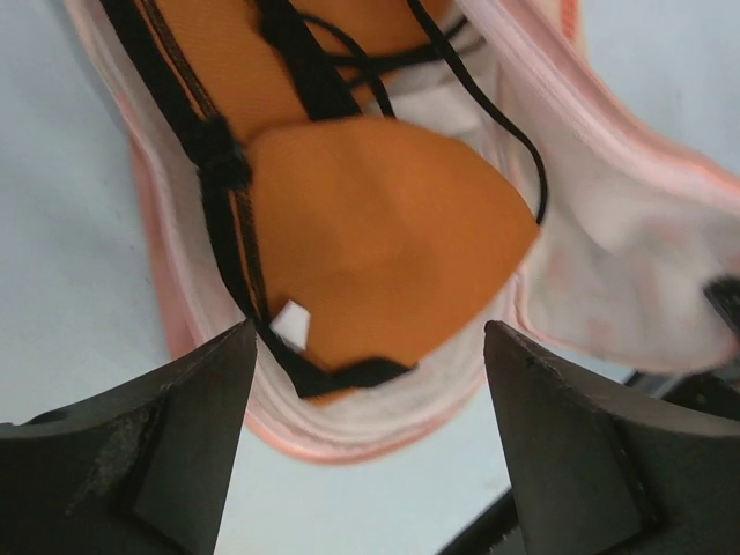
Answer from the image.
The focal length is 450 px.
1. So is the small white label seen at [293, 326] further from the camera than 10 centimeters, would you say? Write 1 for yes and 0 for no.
1
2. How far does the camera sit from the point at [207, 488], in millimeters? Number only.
106
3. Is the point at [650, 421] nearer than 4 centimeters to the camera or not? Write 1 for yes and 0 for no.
0
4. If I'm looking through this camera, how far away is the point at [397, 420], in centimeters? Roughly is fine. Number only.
24
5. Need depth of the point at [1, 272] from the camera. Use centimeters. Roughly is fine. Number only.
18
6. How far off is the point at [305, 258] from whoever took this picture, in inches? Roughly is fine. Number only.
7
